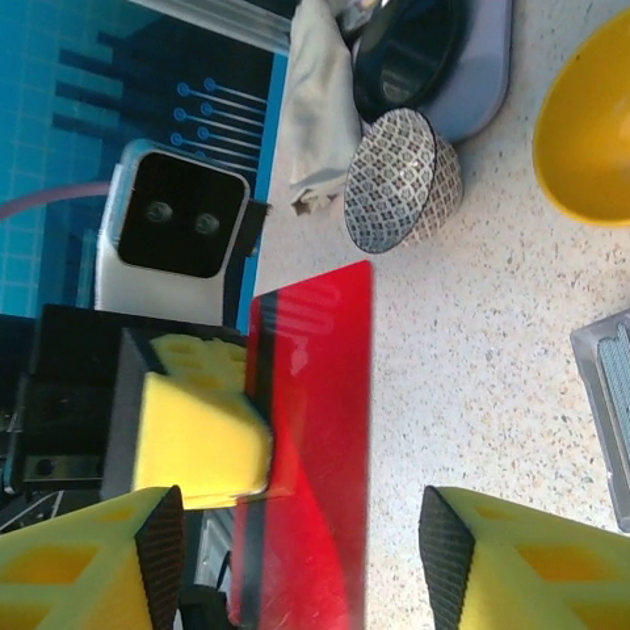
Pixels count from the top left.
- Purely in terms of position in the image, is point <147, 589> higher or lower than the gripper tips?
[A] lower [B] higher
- A
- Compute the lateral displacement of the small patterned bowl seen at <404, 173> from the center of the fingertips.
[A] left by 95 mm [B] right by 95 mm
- B
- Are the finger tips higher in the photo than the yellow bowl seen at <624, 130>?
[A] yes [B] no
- B
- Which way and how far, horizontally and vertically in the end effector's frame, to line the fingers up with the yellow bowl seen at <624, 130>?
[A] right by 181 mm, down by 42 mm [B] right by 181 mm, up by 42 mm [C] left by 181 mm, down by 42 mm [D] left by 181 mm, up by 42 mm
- B
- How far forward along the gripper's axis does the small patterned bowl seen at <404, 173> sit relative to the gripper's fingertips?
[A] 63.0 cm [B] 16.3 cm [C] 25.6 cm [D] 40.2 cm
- D
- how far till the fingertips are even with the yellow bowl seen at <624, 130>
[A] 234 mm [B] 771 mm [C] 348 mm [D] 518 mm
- A
